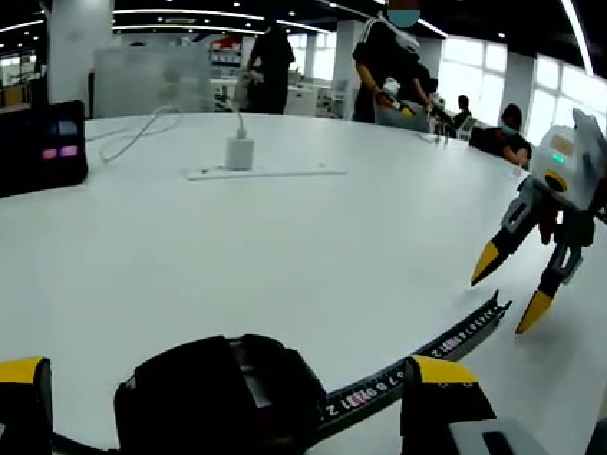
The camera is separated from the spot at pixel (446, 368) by 4.0in.
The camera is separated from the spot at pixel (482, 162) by 47.1in.
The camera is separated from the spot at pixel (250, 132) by 30.5in.
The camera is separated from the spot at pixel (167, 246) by 11.0in.
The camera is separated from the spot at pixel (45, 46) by 103.9in.
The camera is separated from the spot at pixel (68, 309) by 6.9in.
